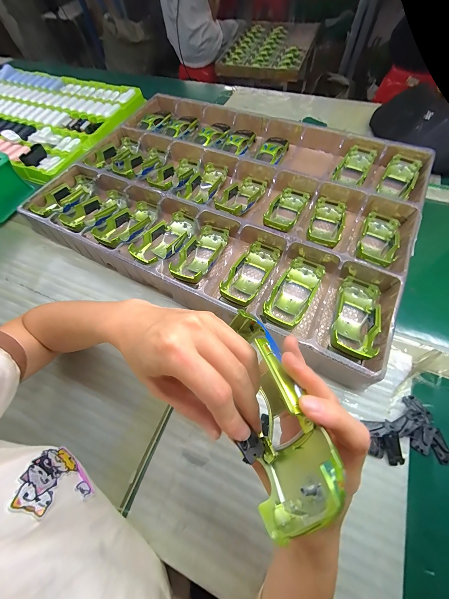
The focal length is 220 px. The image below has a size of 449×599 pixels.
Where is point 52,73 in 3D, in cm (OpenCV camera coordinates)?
(-55.3, -72.4, 70.7)

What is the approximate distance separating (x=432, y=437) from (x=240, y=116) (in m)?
0.657

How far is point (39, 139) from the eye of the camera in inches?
21.65

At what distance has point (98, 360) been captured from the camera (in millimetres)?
324

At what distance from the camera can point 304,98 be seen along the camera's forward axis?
61.6 cm

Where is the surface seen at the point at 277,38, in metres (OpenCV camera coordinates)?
(0.320, -1.567, 1.322)

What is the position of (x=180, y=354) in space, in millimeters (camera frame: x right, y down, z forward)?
(-25, 32, 127)

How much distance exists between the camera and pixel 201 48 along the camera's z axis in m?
1.363

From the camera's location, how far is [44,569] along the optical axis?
0.481 feet

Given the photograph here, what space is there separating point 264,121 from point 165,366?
594 millimetres

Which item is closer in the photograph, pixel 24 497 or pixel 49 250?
pixel 24 497

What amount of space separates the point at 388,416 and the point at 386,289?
6.81 inches

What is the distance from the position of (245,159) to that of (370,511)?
1.808 feet

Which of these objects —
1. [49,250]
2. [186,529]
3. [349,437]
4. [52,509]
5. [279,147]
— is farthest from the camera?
[279,147]

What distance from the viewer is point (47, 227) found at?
398 mm

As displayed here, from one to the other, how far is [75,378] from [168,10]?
79.81 inches

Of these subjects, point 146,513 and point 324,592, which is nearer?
point 324,592

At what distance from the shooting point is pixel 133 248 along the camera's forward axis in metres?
0.360

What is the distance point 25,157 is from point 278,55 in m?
1.429

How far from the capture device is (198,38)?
133.6cm

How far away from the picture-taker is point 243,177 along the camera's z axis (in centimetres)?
45.4

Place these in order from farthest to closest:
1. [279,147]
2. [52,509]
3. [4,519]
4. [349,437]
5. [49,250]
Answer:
1. [279,147]
2. [49,250]
3. [52,509]
4. [4,519]
5. [349,437]

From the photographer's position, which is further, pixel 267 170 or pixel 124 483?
pixel 267 170
